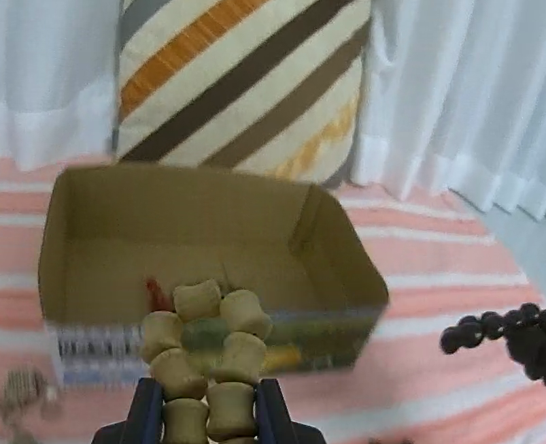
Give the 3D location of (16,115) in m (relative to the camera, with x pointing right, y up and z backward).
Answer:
(-0.342, 0.160, -0.488)

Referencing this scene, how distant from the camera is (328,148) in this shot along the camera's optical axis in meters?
0.67

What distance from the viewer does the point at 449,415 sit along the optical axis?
369 mm

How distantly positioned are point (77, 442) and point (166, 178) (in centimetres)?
27.1

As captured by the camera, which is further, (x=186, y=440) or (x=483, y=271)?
(x=483, y=271)

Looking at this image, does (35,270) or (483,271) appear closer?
(35,270)

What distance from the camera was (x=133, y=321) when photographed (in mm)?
355

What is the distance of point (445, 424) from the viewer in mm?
358

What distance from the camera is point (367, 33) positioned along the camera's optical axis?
64.8 cm

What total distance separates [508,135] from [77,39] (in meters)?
0.86

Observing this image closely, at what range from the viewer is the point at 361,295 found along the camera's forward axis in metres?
0.40

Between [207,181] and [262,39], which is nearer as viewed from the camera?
[207,181]

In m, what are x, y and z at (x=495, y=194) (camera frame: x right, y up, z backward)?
(0.529, 0.081, -0.898)

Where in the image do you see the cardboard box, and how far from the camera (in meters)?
(209, 242), 0.488 meters

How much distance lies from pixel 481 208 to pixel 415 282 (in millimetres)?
488

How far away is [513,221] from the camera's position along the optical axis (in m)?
0.95

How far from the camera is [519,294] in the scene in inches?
24.80

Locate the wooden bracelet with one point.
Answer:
[202,419]

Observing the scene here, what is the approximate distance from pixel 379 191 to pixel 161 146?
41.3cm
